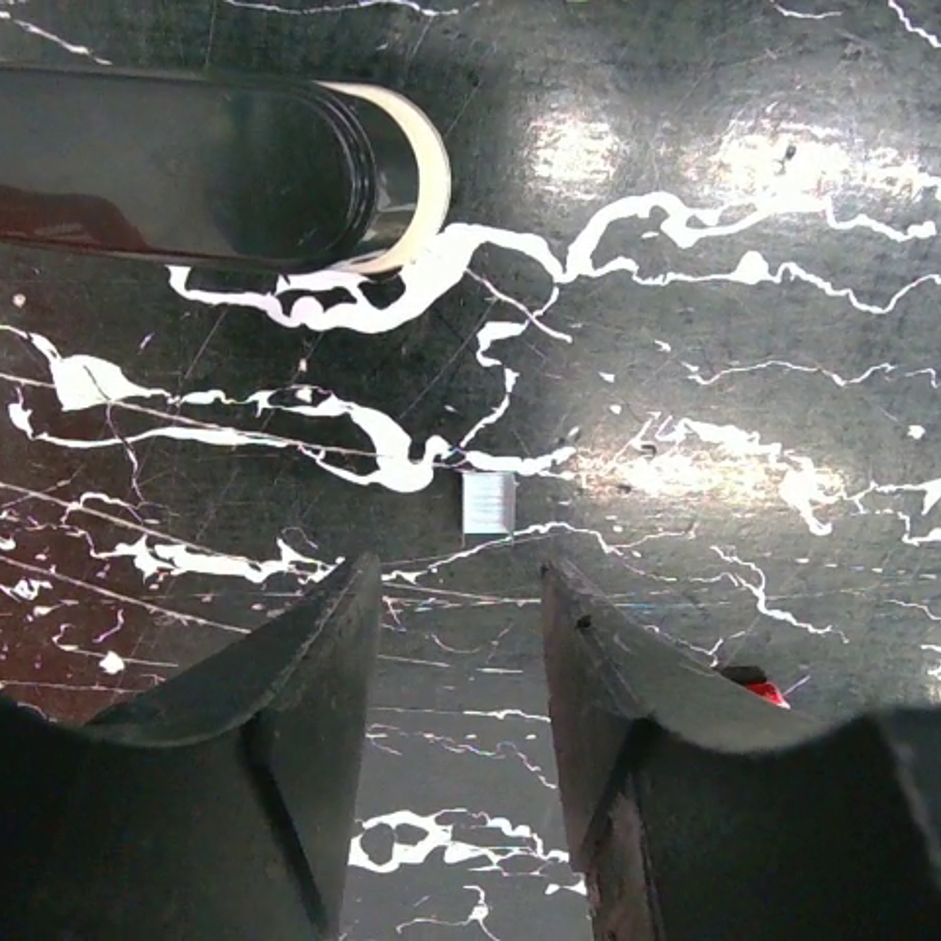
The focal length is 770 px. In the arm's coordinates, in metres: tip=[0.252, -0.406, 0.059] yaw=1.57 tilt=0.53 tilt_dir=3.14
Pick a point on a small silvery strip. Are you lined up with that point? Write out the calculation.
Small silvery strip: pixel (489, 502)
Where the gripper would land: (459, 496)
Gap right in the image ≈ 0.008 m
Gap up in the image ≈ -0.001 m
Image right, in the arm's axes = (cos(yaw), sin(yaw)) = (cos(1.57), sin(1.57)) = (0.001, 1.000)
Image up, in the arm's axes = (-sin(yaw), cos(yaw)) = (-1.000, 0.001)
Move = gap right × image right + gap up × image up = 0.008 × (0.001, 1.000) + (-0.001) × (-1.000, 0.001) = (0.001, 0.008) m
Target = tip + move = (0.252, -0.406) + (0.001, 0.008) = (0.253, -0.398) m
Distance to move = √(0.001² + 0.008²) = 0.008 m
Lined up (within 0.02 m)? 0.008 < 0.02, so yes
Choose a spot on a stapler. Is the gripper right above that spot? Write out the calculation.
Stapler: pixel (171, 167)
Where the gripper would land: (459, 496)
Gap right in the image ≈ -0.041 m
Gap up in the image ≈ 0.074 m
Image right, in the arm's axes = (cos(yaw), sin(yaw)) = (cos(1.57), sin(1.57)) = (0.001, 1.000)
Image up, in the arm's axes = (-sin(yaw), cos(yaw)) = (-1.000, 0.001)
Move = gap right × image right + gap up × image up = -0.041 × (0.001, 1.000) + 0.074 × (-1.000, 0.001) = (-0.074, -0.041) m
Target = tip + move = (0.252, -0.406) + (-0.074, -0.041) = (0.178, -0.447) m
Distance to move = √((-0.074)² + (-0.041)²) = 0.085 m
Lined up (within 0.02 m)? 0.085 ≥ 0.02, so no
